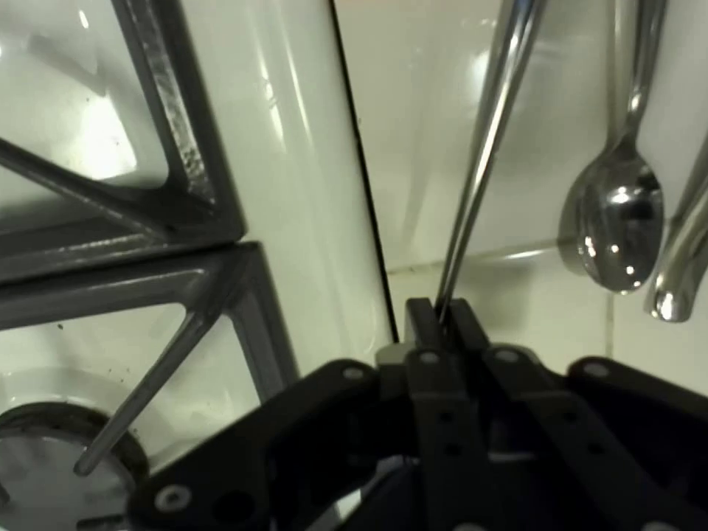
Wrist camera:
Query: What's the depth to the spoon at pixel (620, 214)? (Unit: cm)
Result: 17.6
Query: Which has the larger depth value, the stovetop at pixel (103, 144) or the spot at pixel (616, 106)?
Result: stovetop at pixel (103, 144)
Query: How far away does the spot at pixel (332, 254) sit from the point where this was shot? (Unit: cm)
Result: 20.2
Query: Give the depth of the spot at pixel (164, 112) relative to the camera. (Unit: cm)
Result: 17.4
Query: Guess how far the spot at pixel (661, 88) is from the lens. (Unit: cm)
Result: 17.2
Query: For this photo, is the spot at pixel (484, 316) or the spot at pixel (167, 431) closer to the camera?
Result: spot at pixel (484, 316)
